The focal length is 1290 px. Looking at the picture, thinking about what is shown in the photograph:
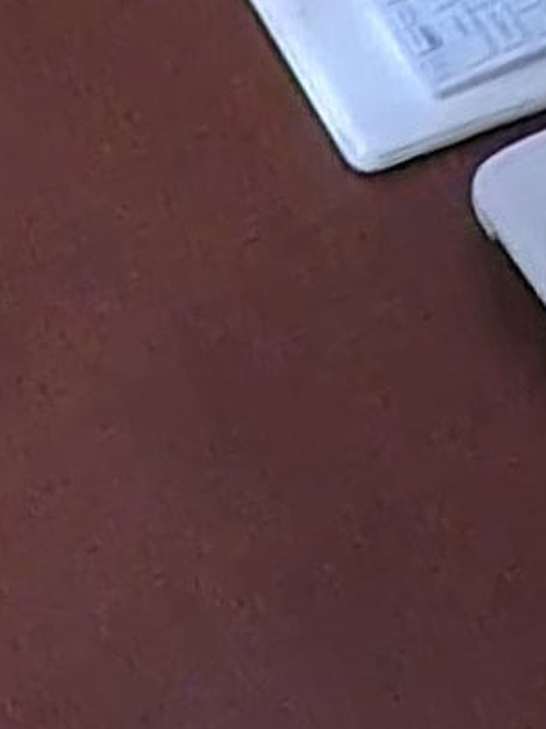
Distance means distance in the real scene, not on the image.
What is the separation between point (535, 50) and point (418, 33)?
6.3 centimetres

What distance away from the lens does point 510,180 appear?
623 millimetres

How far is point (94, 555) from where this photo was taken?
0.634m

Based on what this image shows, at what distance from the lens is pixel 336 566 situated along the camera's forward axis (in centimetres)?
63.7

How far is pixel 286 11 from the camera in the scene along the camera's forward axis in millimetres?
694

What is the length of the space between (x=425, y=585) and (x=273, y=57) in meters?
0.295

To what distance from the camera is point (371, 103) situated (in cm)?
67.9

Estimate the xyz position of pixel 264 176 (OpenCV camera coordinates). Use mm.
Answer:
(-5, -105, 718)

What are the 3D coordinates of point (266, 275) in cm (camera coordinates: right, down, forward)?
(-0.3, -4.8, 70.2)

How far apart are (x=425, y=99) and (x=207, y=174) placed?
12.8 cm

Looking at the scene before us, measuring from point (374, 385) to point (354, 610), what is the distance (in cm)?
11.7

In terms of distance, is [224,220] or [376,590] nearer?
[376,590]

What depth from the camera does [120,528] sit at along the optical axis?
644mm

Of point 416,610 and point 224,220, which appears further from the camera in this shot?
point 224,220

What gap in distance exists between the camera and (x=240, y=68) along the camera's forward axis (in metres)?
0.706

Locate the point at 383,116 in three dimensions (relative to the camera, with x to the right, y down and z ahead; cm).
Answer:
(5.9, -13.1, 67.7)

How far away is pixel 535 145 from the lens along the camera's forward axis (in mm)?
633

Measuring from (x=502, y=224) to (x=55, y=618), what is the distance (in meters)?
0.283

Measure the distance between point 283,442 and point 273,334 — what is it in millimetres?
62

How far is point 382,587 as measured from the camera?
0.630 meters

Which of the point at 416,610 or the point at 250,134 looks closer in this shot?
the point at 416,610
